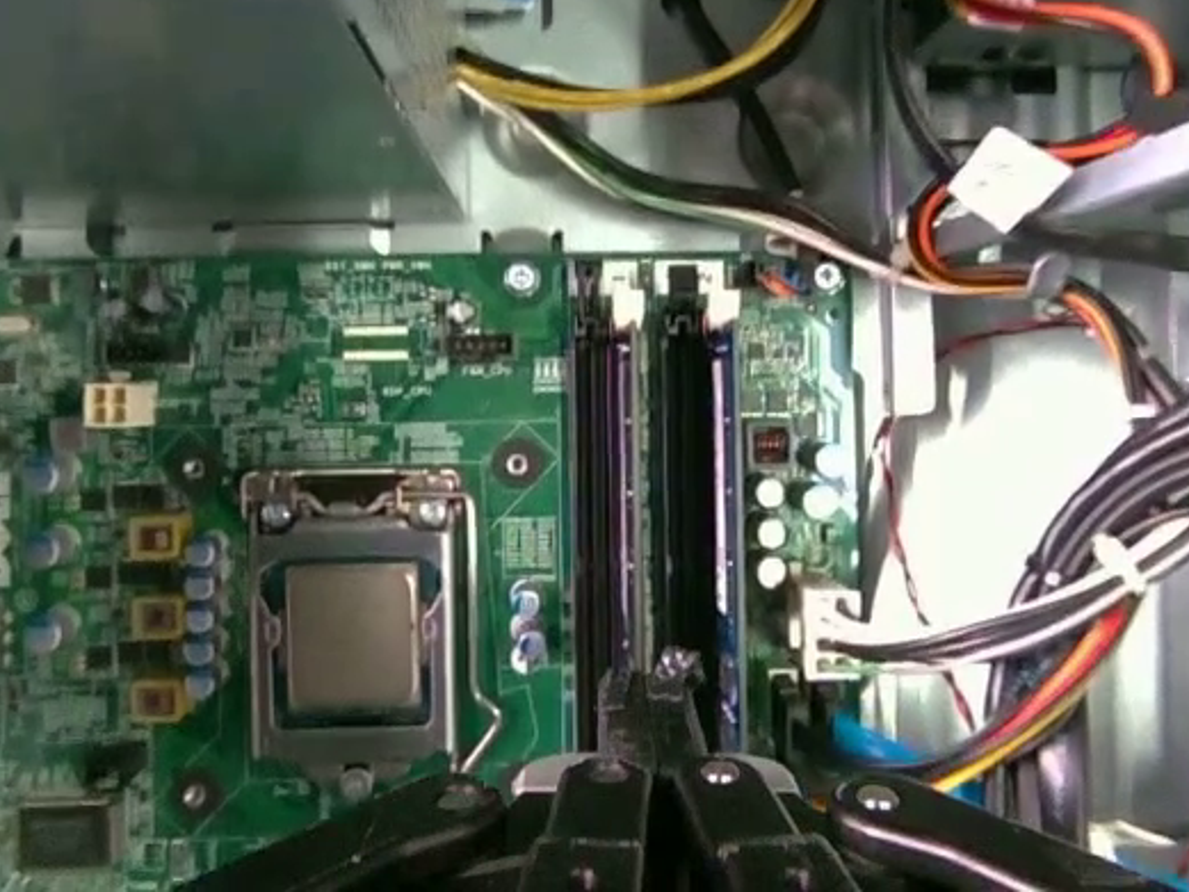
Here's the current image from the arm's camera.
Q1. Is the processor socket too wide for fingers limited to a 5 cm opening?
A1. Nope.

Q2. Camera directions only: what left/right, up/down and forward/back move takes the green board at [432, 414] to the processor socket at [352, 630]? Use cm. Round it.
A2. 2 left, 5 down and 1 back

